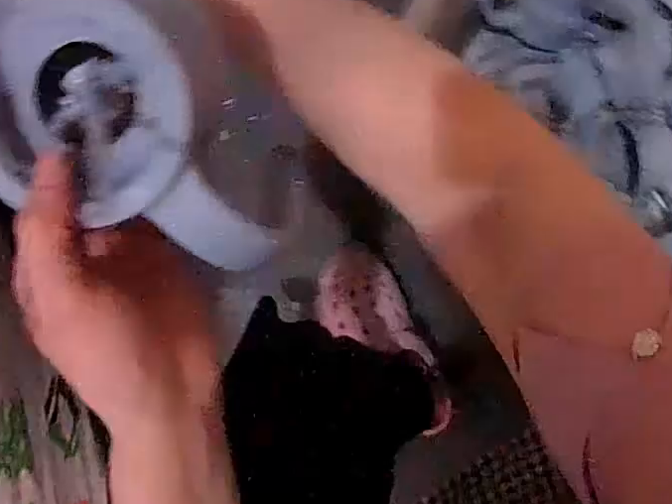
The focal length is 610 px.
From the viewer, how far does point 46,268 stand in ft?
0.628

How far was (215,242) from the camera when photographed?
229mm

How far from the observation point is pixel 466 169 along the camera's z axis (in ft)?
0.791

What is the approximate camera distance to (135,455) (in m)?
0.223

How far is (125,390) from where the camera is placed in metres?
0.210

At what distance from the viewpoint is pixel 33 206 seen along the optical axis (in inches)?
7.42

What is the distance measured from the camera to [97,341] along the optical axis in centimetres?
20.1
